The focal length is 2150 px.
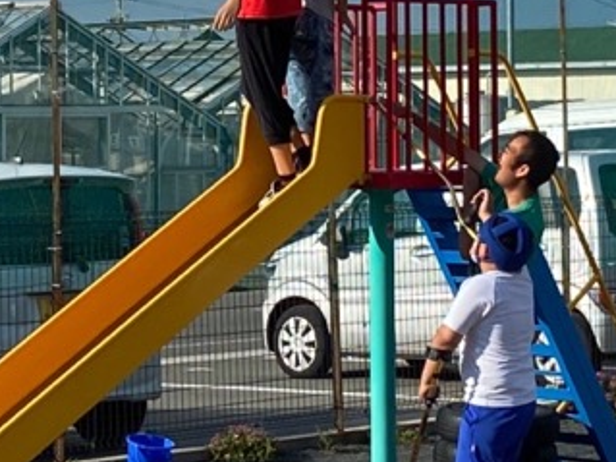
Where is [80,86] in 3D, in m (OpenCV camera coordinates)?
(-3.20, -2.03, 30.00)

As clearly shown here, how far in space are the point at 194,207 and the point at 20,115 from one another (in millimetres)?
20390

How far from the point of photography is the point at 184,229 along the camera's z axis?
9.77 metres

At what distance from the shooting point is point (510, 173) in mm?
9133

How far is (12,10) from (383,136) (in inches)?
665

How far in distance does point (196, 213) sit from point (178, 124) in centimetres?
2178

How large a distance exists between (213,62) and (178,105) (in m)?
2.14

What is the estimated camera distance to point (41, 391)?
29.3 feet

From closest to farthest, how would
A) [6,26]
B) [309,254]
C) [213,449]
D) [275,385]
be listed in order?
[213,449], [275,385], [309,254], [6,26]

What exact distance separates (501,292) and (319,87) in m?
1.66

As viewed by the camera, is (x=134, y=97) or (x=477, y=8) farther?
(x=134, y=97)

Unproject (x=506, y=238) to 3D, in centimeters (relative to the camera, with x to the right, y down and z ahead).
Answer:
(82, 3, 887)

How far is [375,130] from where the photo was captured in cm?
967

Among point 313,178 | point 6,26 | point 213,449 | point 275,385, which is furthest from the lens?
point 6,26

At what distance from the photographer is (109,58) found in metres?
30.1

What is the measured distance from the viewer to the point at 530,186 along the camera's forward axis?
9160mm

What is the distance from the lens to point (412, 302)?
1638 cm

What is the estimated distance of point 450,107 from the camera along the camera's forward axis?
33.1ft

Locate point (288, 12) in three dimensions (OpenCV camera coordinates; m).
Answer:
(-0.08, -0.95, 9.30)

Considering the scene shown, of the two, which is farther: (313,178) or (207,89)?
(207,89)

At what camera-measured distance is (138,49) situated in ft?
105

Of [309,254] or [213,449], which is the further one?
[309,254]

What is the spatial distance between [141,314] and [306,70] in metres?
1.76
